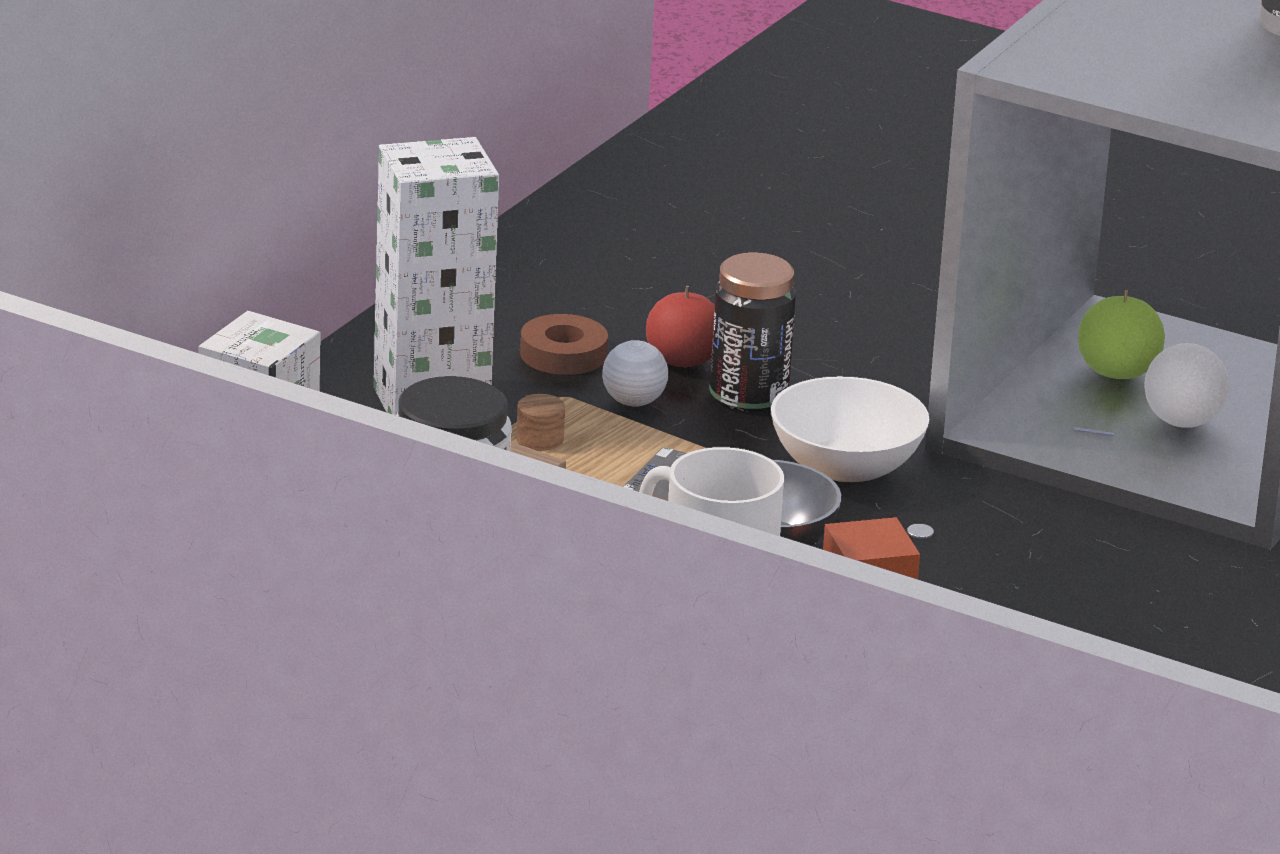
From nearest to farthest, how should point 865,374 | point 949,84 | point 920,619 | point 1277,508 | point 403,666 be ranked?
point 920,619, point 403,666, point 1277,508, point 865,374, point 949,84

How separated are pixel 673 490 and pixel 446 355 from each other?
0.34 m

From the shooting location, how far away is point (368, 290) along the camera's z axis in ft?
14.19

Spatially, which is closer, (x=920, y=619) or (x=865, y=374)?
(x=920, y=619)

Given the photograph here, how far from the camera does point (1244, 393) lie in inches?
150.51

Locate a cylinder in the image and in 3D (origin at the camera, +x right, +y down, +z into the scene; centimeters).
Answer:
[540,421], at (-7.8, -0.4, 370.0)

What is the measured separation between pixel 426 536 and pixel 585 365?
3.076 ft

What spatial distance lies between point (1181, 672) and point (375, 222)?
68.59 inches

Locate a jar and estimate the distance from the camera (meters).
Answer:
[752,331], 3.747 meters

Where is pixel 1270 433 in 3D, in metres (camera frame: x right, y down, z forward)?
(0.477, 0.005, 3.588)

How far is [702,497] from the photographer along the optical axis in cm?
342.9

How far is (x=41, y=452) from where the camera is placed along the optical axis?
303.7 centimetres

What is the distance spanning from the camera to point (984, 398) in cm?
379.4

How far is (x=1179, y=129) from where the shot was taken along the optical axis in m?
3.52

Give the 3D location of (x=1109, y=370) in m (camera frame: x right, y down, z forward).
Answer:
(0.377, -0.045, 3.810)

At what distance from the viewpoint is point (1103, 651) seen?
8.843 feet

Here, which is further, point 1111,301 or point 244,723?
point 1111,301

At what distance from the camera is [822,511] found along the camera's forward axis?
3.60 m

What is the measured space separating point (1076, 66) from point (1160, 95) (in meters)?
0.08
